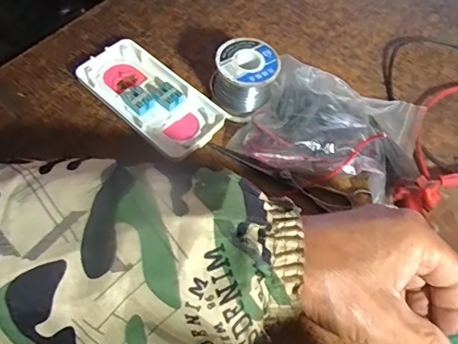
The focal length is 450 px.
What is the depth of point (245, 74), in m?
0.350
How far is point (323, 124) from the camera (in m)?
0.341
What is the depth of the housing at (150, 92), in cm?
37.4
